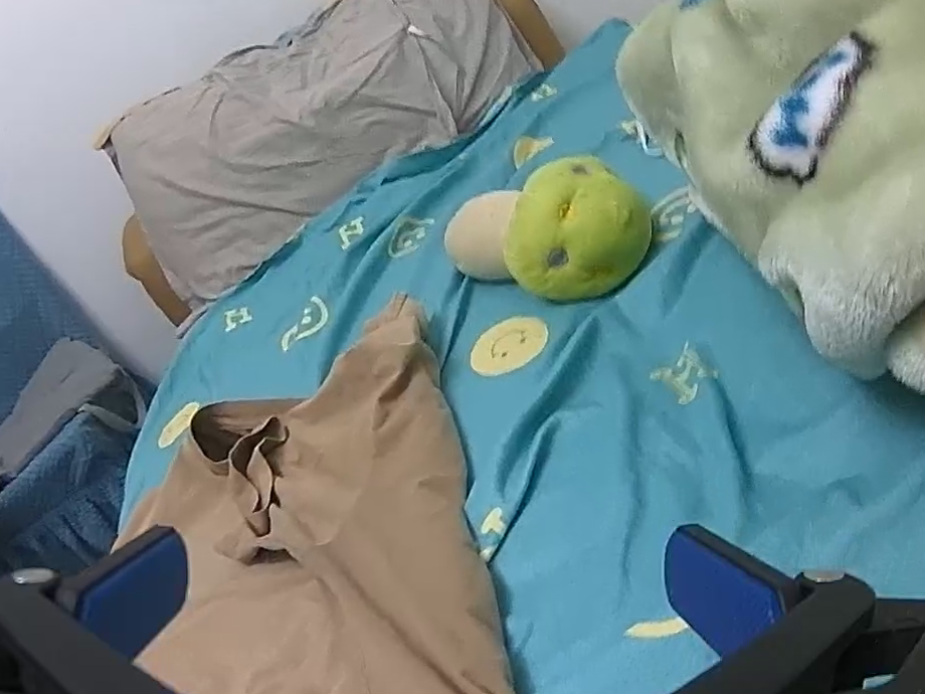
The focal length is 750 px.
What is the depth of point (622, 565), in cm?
37.2
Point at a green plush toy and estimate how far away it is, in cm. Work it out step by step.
Location: (574, 232)
Endpoints: (526, 182), (581, 299)
Span in pixels = √((581 − 526)² + (299 − 182)²) = 129 px
Physical span ≈ 10.6 cm
Depth = focal length × physical span ÷ span in pixels = 750 × 10.6 ÷ 129 = 61.6 cm
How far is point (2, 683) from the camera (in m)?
0.076
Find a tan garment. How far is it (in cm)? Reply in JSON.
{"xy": [340, 604], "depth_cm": 44.2}
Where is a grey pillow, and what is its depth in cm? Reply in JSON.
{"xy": [239, 156], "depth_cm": 111.9}
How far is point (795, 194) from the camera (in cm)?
30.1
